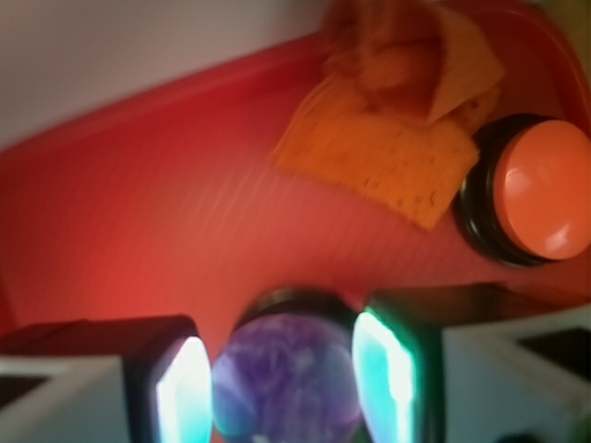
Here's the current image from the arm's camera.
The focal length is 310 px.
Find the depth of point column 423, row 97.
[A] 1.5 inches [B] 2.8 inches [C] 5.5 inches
C
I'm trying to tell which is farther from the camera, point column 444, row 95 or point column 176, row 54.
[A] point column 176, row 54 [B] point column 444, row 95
A
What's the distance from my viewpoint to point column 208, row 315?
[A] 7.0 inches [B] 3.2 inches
A
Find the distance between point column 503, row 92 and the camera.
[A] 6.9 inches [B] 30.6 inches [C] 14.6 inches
A
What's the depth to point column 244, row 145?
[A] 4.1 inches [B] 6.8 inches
B
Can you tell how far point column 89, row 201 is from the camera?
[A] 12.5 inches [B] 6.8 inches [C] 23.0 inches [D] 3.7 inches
B
